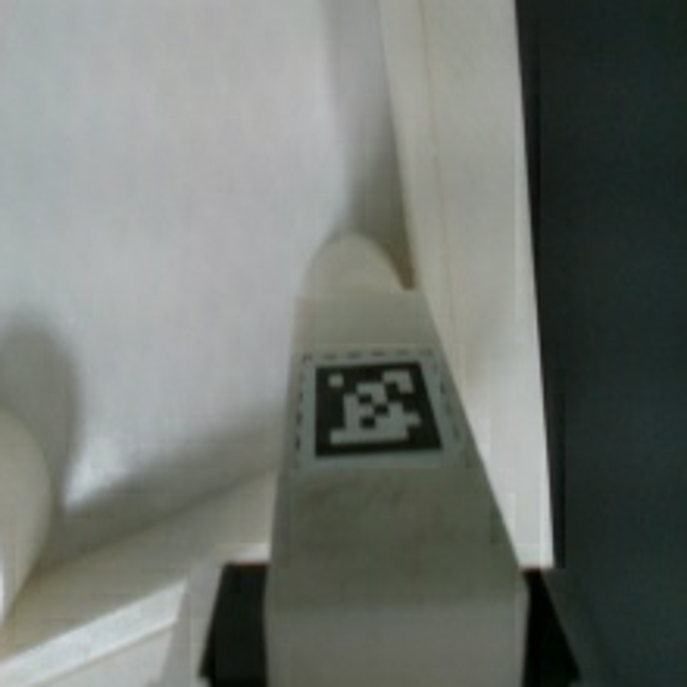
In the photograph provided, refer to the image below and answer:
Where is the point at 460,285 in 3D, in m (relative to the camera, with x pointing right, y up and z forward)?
(0.029, 0.008, 0.120)

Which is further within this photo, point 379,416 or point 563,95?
point 563,95

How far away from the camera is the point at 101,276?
142 mm

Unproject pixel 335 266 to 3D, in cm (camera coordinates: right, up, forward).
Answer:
(-0.2, 1.2, 13.6)

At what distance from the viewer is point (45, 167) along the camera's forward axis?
135 millimetres

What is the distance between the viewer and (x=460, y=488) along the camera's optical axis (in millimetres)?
69

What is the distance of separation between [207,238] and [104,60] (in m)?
0.037

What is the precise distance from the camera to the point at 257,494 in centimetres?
15.1

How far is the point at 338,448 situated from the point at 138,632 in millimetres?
93

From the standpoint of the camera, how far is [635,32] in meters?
0.139

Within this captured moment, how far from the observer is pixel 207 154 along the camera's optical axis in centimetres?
13.7

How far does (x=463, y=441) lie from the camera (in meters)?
0.075

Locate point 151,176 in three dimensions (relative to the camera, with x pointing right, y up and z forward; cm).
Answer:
(-5.3, 2.6, 13.7)

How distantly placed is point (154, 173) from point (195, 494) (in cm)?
5.7

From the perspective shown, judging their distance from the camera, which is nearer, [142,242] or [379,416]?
[379,416]

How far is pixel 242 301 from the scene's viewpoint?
0.145m

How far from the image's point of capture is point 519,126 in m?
0.114

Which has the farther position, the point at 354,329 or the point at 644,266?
the point at 644,266

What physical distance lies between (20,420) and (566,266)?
16.6 centimetres

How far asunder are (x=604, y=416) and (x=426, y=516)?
0.396 feet

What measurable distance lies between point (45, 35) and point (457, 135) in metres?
0.107
